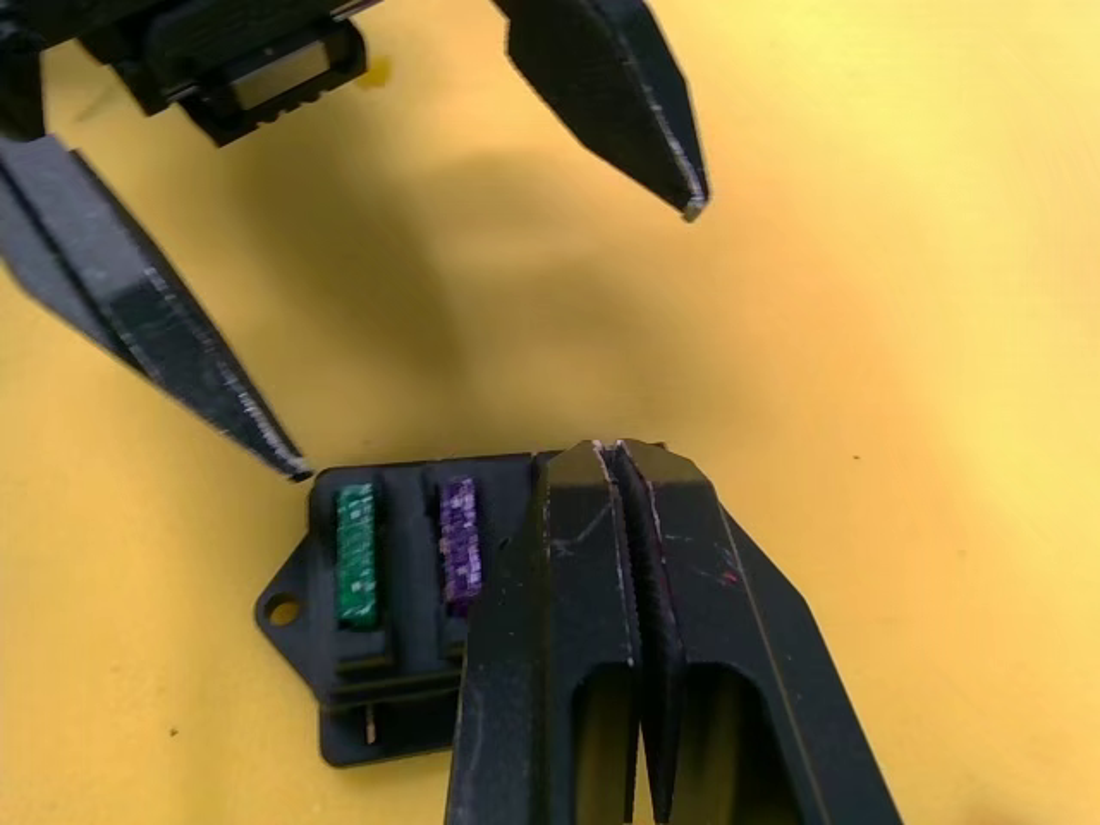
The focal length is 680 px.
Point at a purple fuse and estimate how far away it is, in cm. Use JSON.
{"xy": [459, 549], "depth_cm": 10.8}
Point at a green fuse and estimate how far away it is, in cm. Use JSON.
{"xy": [356, 571], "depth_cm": 10.5}
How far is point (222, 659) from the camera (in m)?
0.111
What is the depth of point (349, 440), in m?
0.130
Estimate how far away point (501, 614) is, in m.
0.065
